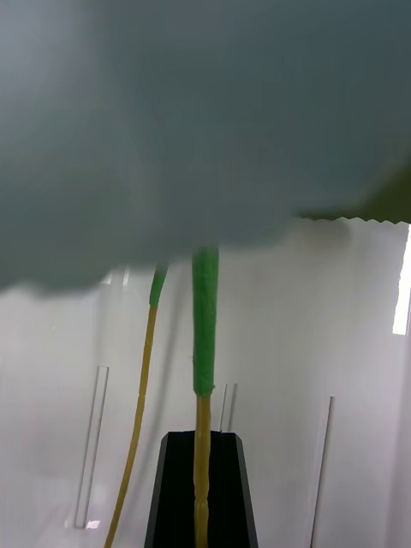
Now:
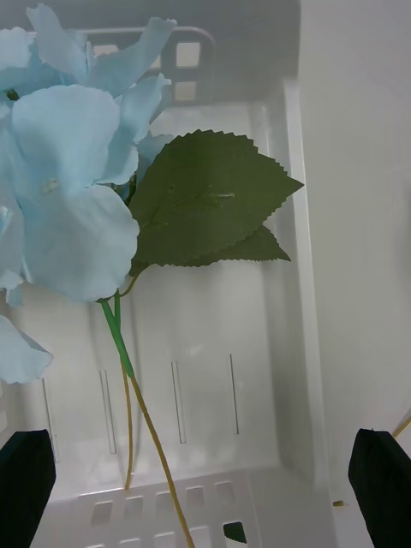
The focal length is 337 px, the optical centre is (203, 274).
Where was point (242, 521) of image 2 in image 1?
out of view
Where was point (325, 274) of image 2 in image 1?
out of view
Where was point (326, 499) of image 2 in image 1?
out of view
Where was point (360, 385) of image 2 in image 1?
out of view
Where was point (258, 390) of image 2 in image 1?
[371, 479]
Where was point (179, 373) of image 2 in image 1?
[238, 409]
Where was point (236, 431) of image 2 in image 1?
out of view
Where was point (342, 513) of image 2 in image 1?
out of view
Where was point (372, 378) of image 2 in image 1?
out of view
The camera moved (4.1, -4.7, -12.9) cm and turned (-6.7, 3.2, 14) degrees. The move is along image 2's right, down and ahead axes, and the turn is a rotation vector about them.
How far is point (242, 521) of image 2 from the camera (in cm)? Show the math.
In image 1: out of view, so can't triangulate
Estimated depth ≈ 24.8 cm
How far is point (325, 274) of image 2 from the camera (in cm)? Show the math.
In image 1: out of view, so can't triangulate
Estimated depth ≈ 31.0 cm
